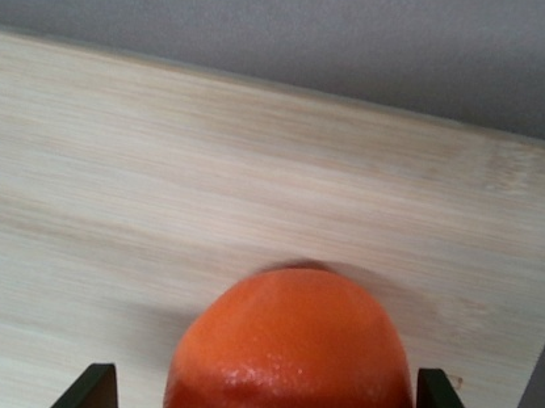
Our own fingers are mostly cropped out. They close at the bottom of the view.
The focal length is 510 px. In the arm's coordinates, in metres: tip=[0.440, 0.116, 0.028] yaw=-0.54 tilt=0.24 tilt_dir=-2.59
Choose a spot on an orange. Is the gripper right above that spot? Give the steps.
Orange: pixel (289, 382)
Where the gripper would land: (267, 395)
Gap right in the picture: about 0.011 m
Gap up in the picture: about 0.025 m
Picture right, in the arm's axes = (cos(yaw), sin(yaw)) = (cos(-0.54), sin(-0.54)) = (0.858, -0.514)
Picture up, in the arm's axes = (-sin(yaw), cos(yaw)) = (0.514, 0.858)
Move = gap right * picture right + gap up * picture up = 0.011 * (0.858, -0.514) + 0.025 * (0.514, 0.858) = (0.022, 0.016) m
Goal = tip + move = (0.440, 0.116) + (0.022, 0.016) = (0.462, 0.132) m
Length of the move = sqrt(0.022^2 + 0.016^2) = 0.027 m
Lined up (within 0.02 m)? 0.027 >= 0.02, so no
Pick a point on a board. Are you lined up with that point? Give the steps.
Board: pixel (138, 185)
Where the gripper would land: (267, 395)
Gap right in the picture: about -0.045 m
Gap up in the picture: about 0.064 m
Picture right, in the arm's axes = (cos(yaw), sin(yaw)) = (cos(-0.54), sin(-0.54)) = (0.858, -0.514)
Picture up, in the arm's axes = (-sin(yaw), cos(yaw)) = (0.514, 0.858)
Move = gap right * picture right + gap up * picture up = -0.045 * (0.858, -0.514) + 0.064 * (0.514, 0.858) = (-0.006, 0.078) m
Goal = tip + move = (0.440, 0.116) + (-0.006, 0.078) = (0.434, 0.194) m
Length of the move = sqrt((-0.006)^2 + 0.078^2) = 0.078 m
Lined up (within 0.02 m)? 0.078 >= 0.02, so no
